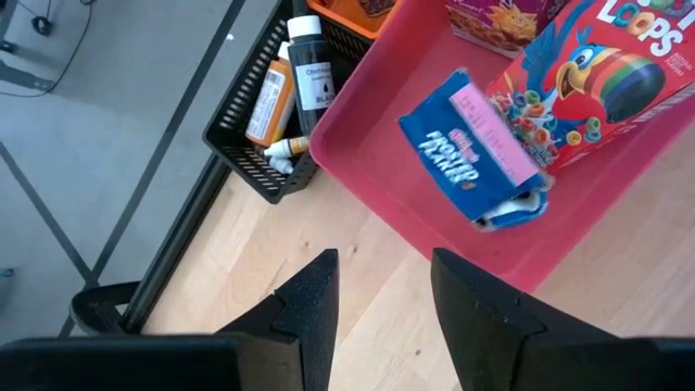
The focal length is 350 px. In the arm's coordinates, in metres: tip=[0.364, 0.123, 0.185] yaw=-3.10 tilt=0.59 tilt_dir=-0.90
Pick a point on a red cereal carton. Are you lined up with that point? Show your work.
Red cereal carton: at (593, 71)
Where the gripper would land: (449, 247)
Gap right in the picture: about 0.089 m
Gap up in the picture: about 0.098 m
Picture right, in the arm's axes = (cos(yaw), sin(yaw)) = (cos(-3.10), sin(-3.10)) = (-0.999, -0.042)
Picture up, in the arm's axes = (-sin(yaw), cos(yaw)) = (0.042, -0.999)
Move = gap right * picture right + gap up * picture up = 0.089 * (-0.999, -0.042) + 0.098 * (0.042, -0.999) = (-0.085, -0.102) m
Goal = tip + move = (0.364, 0.123) + (-0.085, -0.102) = (0.279, 0.021) m
Length of the move = sqrt((-0.085)^2 + (-0.102)^2) = 0.133 m
Lined up (within 0.02 m)? 0.133 >= 0.02, so no
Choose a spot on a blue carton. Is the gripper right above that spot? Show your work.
Blue carton: at (477, 141)
Where the gripper would land: (449, 247)
Gap right in the picture: about 0.028 m
Gap up in the picture: about 0.054 m
Picture right, in the arm's axes = (cos(yaw), sin(yaw)) = (cos(-3.10), sin(-3.10)) = (-0.999, -0.042)
Picture up, in the arm's axes = (-sin(yaw), cos(yaw)) = (0.042, -0.999)
Move = gap right * picture right + gap up * picture up = 0.028 * (-0.999, -0.042) + 0.054 * (0.042, -0.999) = (-0.026, -0.055) m
Goal = tip + move = (0.364, 0.123) + (-0.026, -0.055) = (0.338, 0.068) m
Length of the move = sqrt((-0.026)^2 + (-0.055)^2) = 0.061 m
Lined up (within 0.02 m)? 0.061 >= 0.02, so no
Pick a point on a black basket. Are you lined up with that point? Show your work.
Black basket: at (272, 109)
Where the gripper would land: (449, 247)
Gap right in the picture: about -0.149 m
Gap up in the picture: about 0.124 m
Picture right, in the arm's axes = (cos(yaw), sin(yaw)) = (cos(-3.10), sin(-3.10)) = (-0.999, -0.042)
Picture up, in the arm's axes = (-sin(yaw), cos(yaw)) = (0.042, -0.999)
Move = gap right * picture right + gap up * picture up = -0.149 * (-0.999, -0.042) + 0.124 * (0.042, -0.999) = (0.154, -0.118) m
Goal = tip + move = (0.364, 0.123) + (0.154, -0.118) = (0.518, 0.005) m
Length of the move = sqrt(0.154^2 + (-0.118)^2) = 0.194 m
Lined up (within 0.02 m)? 0.194 >= 0.02, so no
